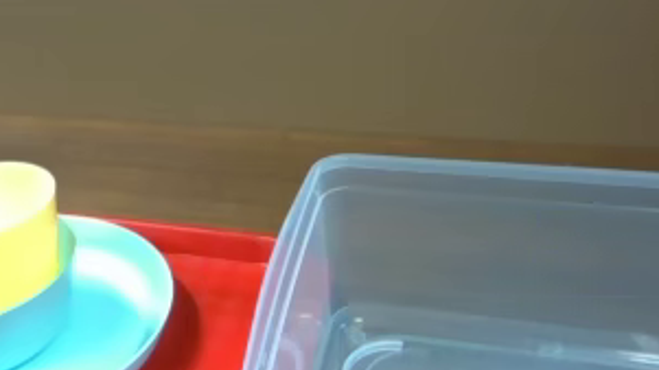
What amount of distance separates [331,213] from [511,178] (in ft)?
0.27

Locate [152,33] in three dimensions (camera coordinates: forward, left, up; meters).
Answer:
(0.621, 0.160, 0.137)

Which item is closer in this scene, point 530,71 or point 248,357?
point 248,357

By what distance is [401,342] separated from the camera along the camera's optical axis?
0.38 m

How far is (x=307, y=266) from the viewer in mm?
294

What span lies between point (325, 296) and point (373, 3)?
1.012ft

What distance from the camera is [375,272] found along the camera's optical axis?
376 mm

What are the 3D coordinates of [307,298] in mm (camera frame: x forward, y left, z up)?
(297, 10, -46)

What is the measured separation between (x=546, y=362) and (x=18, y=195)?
276 mm

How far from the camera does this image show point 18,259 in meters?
0.32

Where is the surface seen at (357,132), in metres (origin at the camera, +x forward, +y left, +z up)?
(0.641, -0.023, 0.047)

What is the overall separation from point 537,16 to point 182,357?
386mm

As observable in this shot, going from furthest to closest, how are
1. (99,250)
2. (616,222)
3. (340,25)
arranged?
1. (340,25)
2. (99,250)
3. (616,222)

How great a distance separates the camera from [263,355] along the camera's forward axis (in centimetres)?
22.9

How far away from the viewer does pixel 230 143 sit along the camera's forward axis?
2.036 feet

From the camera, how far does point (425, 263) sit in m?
0.37

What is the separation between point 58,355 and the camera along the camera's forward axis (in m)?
0.35

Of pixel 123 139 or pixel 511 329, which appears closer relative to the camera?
pixel 511 329

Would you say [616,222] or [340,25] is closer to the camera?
[616,222]

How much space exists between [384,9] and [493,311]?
294 mm

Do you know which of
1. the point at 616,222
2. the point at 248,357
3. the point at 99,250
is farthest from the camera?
the point at 99,250

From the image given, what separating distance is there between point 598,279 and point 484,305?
5.4cm

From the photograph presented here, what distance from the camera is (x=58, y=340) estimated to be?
36.2 cm
